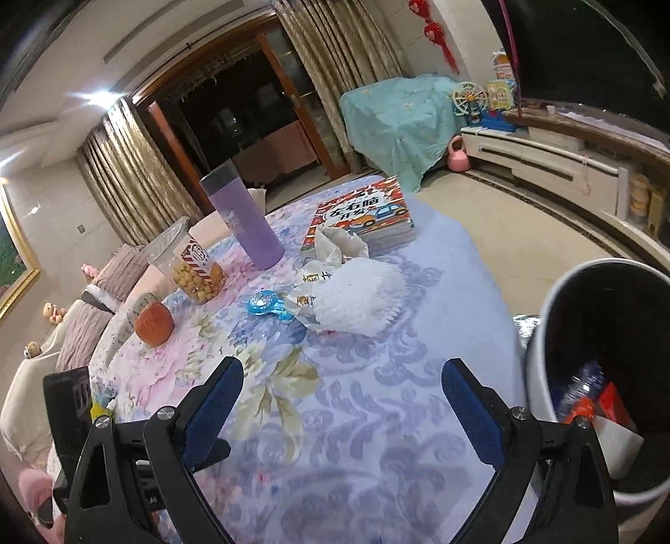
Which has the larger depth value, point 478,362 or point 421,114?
point 421,114
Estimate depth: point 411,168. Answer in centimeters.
154
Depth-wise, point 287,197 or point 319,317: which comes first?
point 319,317
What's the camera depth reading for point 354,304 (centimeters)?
22
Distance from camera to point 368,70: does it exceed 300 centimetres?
No.
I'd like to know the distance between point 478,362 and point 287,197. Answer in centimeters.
294
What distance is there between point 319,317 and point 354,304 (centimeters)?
3
